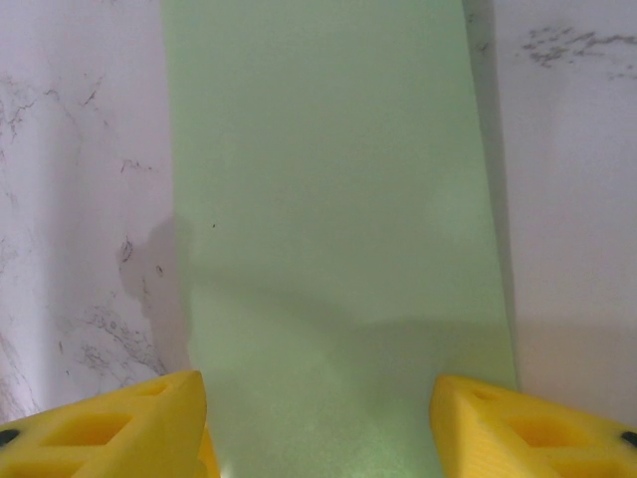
* **lens-to-thin pale green paper sheet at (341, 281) distance:** 10 cm
* **wrist-cam fingertip alignment to the thin pale green paper sheet:** right: 1 cm and up: 2 cm
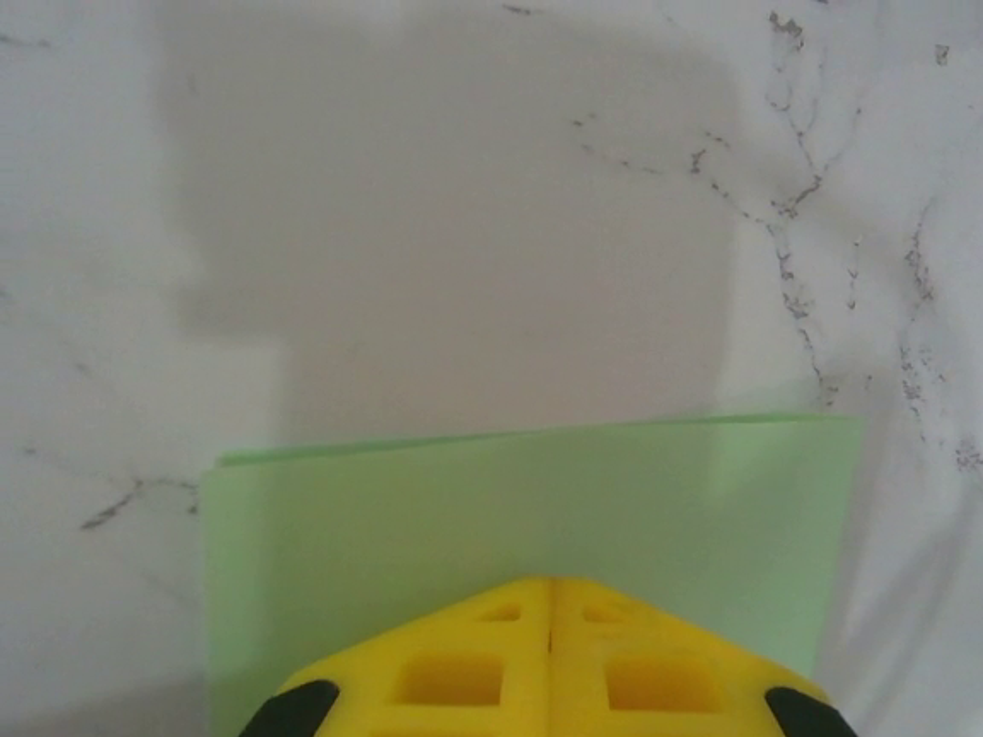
* **lens-to-green sheet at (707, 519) distance:** 11 cm
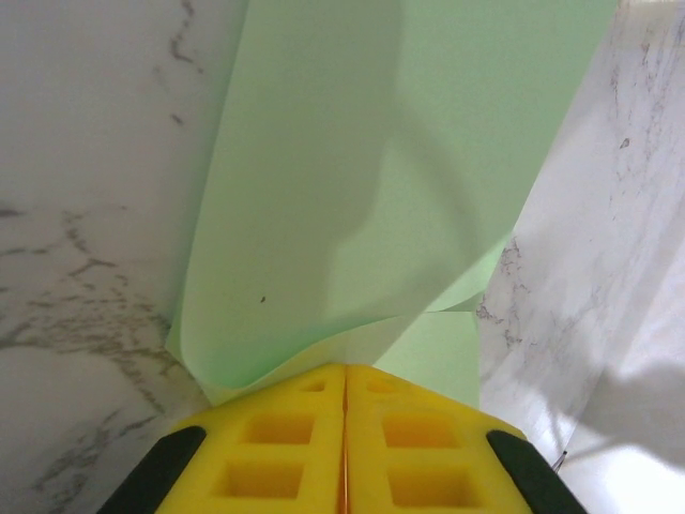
* **lens-to-green sheet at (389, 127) distance:** 7 cm
